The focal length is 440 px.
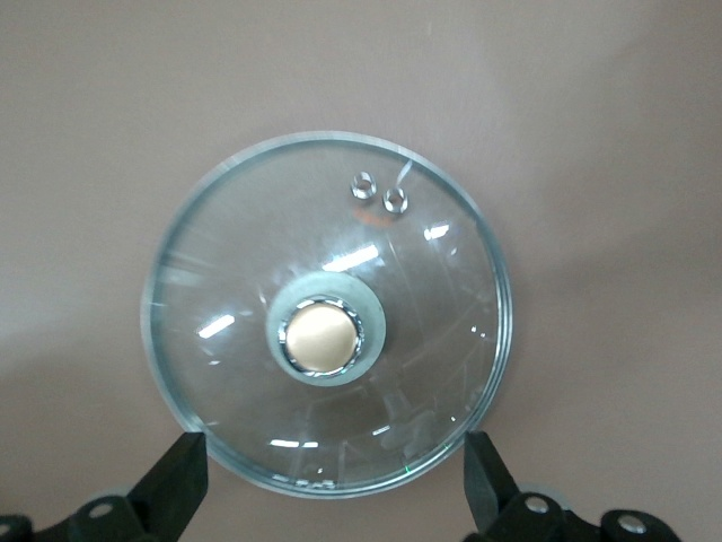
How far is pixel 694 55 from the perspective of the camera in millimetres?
280

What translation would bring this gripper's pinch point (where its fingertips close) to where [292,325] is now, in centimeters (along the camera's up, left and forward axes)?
(3.5, 2.9, 7.4)

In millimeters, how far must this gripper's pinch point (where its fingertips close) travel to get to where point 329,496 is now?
158

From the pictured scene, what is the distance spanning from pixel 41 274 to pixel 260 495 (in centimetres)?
20.8

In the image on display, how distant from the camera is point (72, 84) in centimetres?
27.9

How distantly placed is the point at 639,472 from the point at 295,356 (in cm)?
25.3

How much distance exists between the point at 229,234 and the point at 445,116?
15.9cm

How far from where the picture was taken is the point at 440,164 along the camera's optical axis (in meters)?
0.284

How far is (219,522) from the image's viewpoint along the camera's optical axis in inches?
11.78

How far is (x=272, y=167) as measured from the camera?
28.3 centimetres

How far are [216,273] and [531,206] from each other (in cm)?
21.2

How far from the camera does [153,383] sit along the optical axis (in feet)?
0.958

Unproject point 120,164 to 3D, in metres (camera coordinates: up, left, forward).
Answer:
(0.073, 0.159, 0.282)

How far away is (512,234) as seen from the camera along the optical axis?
0.287m

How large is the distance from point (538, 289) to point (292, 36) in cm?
22.9

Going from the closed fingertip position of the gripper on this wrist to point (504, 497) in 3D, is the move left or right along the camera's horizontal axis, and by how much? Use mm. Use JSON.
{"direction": "right", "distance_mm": 47}

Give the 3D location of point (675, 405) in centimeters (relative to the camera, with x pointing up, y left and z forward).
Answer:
(-8.9, -21.2, 29.6)

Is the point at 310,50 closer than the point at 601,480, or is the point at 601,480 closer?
the point at 310,50

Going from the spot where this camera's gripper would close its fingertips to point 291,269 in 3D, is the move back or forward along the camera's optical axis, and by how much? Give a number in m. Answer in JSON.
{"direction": "forward", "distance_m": 0.123}

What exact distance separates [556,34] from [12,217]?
372mm

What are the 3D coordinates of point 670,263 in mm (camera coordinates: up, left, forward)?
(8, -204, 289)

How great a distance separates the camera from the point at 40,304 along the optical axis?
288 millimetres

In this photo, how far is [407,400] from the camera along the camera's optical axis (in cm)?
29.4
